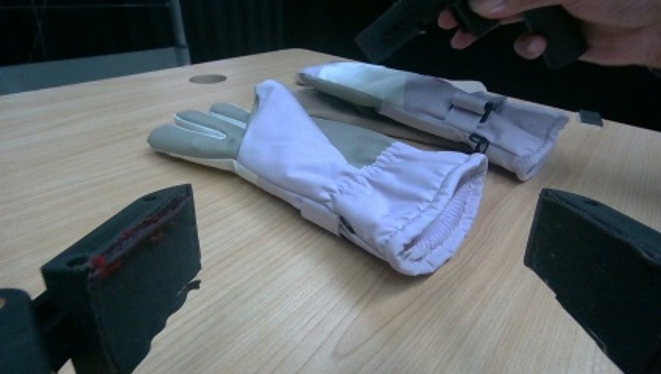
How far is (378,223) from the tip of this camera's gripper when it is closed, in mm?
51

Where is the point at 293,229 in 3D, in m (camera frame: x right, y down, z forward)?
(-0.022, 0.025, 0.203)

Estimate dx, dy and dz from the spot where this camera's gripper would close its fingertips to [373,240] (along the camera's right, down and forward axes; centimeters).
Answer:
(1.1, 1.8, 4.8)

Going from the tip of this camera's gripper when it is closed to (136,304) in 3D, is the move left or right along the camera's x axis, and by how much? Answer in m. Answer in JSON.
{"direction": "left", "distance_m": 0.047}

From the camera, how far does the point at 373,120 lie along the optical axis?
1.107 ft

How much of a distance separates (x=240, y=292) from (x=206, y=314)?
1.8cm

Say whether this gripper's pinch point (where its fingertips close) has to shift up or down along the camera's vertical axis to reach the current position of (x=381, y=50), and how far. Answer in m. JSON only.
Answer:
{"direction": "up", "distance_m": 0.104}

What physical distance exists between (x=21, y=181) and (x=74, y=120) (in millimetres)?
114

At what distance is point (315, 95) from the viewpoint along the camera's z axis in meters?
0.392

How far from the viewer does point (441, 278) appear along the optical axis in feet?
0.573

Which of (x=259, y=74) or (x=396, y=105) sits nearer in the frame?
(x=396, y=105)

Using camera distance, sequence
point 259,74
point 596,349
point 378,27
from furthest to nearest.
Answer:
point 259,74, point 378,27, point 596,349

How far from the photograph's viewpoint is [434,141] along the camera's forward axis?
1.015ft

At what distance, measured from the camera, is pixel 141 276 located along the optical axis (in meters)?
0.066

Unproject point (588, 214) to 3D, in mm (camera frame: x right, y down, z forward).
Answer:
(54, 6, 71)

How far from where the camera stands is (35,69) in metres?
0.835

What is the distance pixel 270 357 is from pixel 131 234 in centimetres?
9.3

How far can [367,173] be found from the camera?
0.639ft

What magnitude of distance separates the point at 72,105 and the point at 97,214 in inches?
9.08

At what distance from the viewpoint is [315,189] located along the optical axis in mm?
188

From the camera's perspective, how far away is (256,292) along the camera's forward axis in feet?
0.532

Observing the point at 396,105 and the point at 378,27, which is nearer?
the point at 378,27

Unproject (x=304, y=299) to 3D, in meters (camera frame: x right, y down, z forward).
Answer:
(-0.012, 0.053, 0.159)

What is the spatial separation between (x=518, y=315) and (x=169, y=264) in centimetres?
15.4

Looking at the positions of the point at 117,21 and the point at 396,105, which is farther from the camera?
the point at 117,21

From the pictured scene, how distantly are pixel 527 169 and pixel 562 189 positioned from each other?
31mm

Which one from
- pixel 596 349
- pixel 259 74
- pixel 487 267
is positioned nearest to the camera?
pixel 596 349
